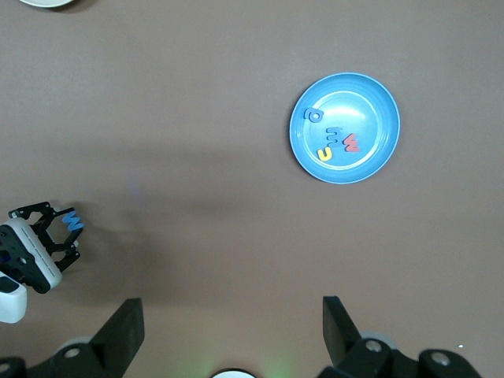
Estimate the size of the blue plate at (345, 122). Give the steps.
Physical size ≈ 19.5 cm
Edges: (344, 72), (344, 183)
Size in pixels = 183 - 72 = 111 px
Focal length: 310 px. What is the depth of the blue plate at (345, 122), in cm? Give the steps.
Depth = focal length * physical size / size in pixels = 310 * 19.5 / 111 = 54.5 cm
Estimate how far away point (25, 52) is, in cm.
55.2
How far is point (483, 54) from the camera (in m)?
0.53
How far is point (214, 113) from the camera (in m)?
0.57
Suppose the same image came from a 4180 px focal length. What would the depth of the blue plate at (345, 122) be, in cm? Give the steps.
Depth = focal length * physical size / size in pixels = 4180 * 19.5 / 111 = 734.3 cm
